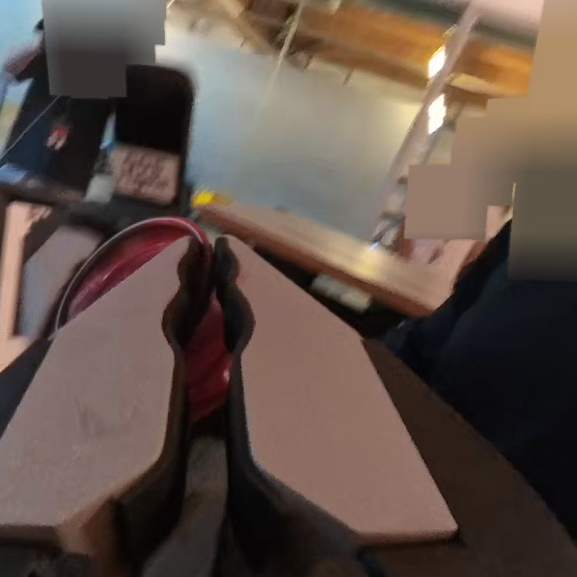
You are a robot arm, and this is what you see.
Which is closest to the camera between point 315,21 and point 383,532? Point 383,532.
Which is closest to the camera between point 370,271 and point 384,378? Point 384,378.
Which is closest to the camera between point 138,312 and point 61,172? Point 138,312.
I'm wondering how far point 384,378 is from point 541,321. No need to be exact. 9 inches.
